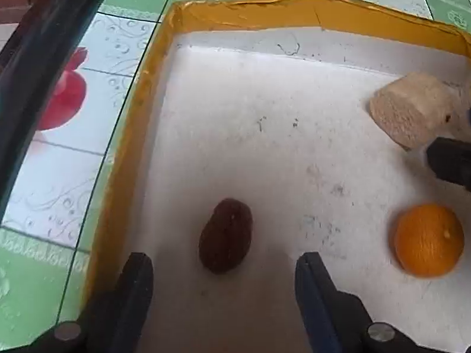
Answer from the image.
The answer for where the beige chunk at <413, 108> is vertically in the image relative to the dark fruit at <226, 236> is up.
Horizontal move in the image needed to bring the beige chunk to the dark fruit at <226, 236>: left.
